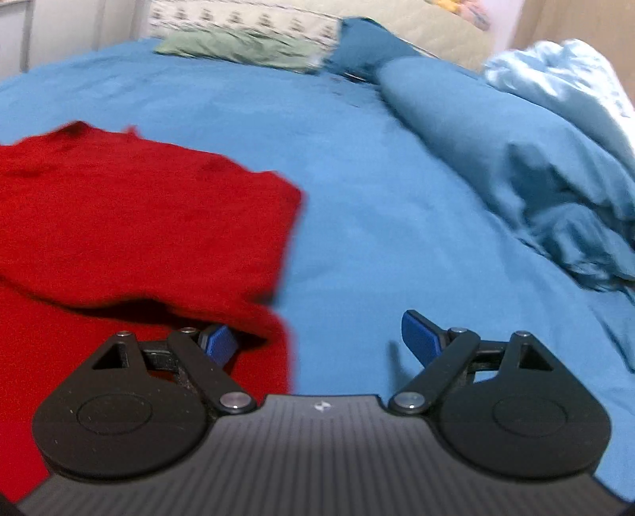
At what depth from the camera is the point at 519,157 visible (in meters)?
0.30

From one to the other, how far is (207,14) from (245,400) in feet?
5.40

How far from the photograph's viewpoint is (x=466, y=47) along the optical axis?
1.21 meters

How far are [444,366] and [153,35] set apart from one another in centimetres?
175.6

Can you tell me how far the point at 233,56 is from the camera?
87.1 cm

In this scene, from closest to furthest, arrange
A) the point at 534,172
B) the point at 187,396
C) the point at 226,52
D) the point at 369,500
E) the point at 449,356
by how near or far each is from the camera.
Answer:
the point at 369,500 → the point at 187,396 → the point at 449,356 → the point at 534,172 → the point at 226,52

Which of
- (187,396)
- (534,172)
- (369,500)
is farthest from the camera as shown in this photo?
(534,172)

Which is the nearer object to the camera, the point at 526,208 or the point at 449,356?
the point at 449,356

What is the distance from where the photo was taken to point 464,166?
0.40 meters

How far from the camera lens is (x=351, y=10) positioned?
109.0 centimetres

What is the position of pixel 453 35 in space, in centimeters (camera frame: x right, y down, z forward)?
(72.2, -120.9, 117.7)

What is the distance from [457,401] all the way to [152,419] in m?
0.07

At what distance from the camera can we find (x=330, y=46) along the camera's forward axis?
1.19 metres

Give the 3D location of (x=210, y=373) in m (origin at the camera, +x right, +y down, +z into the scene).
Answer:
(-0.030, 0.031, 0.071)

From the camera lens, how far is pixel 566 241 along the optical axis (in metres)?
0.30

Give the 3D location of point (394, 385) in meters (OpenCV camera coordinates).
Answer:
(0.042, 0.075, 0.157)

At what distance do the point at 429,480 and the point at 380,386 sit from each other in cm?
12.3

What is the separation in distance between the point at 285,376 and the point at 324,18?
5.110 feet

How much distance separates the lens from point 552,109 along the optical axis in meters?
0.35

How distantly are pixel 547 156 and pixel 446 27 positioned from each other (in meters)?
1.47

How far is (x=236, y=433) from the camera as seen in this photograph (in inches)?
1.97

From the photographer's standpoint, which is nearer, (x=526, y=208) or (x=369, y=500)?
(x=369, y=500)
